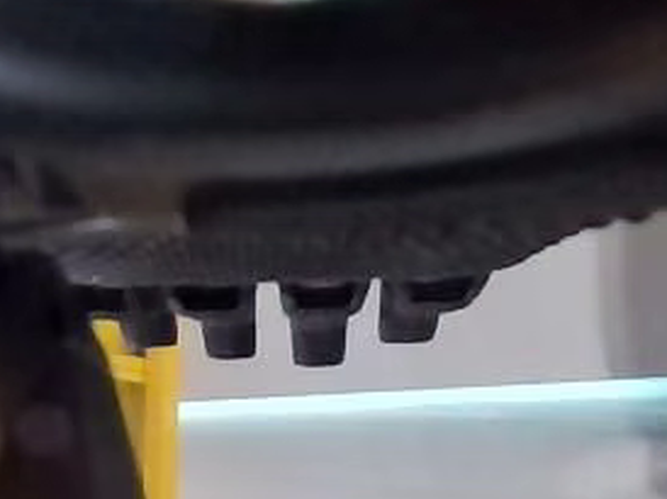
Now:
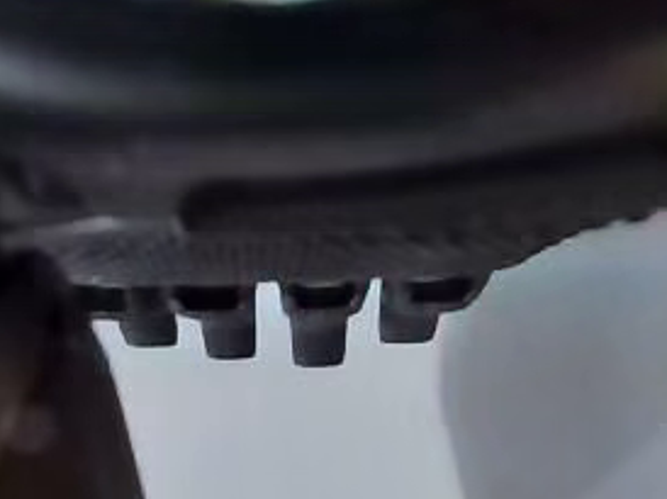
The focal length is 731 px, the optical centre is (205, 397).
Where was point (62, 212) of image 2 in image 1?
on the gripper
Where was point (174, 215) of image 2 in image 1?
on the gripper
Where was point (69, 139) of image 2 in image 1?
on the gripper
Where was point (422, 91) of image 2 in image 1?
on the gripper
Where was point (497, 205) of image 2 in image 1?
on the gripper
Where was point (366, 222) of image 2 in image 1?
on the gripper
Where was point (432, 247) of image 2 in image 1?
on the gripper
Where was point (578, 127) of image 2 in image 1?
on the gripper
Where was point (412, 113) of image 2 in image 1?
on the gripper
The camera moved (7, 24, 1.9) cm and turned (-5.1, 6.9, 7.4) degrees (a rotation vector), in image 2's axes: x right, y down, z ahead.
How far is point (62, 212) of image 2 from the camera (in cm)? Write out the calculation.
In image 1: it moves with the camera, so can't triangulate
Depth by eye ≈ 6.5 cm
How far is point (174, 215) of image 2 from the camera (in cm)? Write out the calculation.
In image 1: it moves with the camera, so can't triangulate
Depth by eye ≈ 6.8 cm
